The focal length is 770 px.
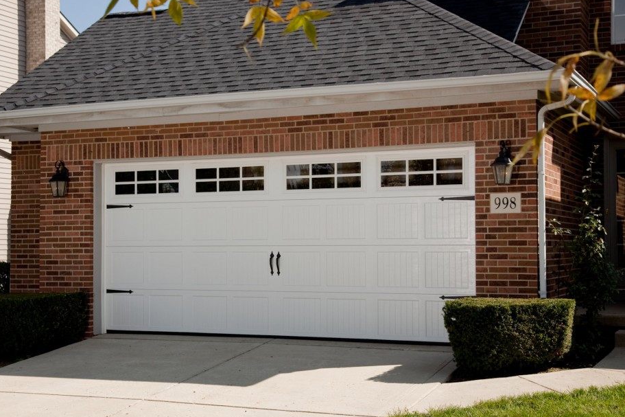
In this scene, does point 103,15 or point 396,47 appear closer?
point 103,15

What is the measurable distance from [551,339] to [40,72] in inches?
341

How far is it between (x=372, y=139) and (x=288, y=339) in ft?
9.15

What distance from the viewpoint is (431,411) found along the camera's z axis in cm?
614

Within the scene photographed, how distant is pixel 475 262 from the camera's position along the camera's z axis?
29.9 ft

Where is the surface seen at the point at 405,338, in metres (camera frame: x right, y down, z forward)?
(1.14, 1.60, 9.47)

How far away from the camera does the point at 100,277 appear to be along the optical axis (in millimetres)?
10690

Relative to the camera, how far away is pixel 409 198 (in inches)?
373

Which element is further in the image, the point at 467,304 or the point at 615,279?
the point at 615,279

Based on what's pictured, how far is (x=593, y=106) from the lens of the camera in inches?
70.8

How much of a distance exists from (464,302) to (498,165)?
179cm

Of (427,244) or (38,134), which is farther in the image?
(38,134)

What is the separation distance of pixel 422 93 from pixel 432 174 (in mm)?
1023

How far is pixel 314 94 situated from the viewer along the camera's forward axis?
30.5 feet

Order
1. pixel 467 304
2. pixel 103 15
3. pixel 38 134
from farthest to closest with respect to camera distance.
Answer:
pixel 38 134 > pixel 467 304 > pixel 103 15

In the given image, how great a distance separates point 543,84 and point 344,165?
262 cm

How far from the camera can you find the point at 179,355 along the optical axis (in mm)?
8984

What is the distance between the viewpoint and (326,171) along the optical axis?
9.89 m

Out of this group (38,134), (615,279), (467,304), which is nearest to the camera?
(467,304)

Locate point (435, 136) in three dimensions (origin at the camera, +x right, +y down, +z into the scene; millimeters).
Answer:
(1470, -863, 9212)

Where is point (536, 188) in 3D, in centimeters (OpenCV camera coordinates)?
(255, -23, 877)

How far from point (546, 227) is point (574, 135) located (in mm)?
2127

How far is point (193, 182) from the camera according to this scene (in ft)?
34.3
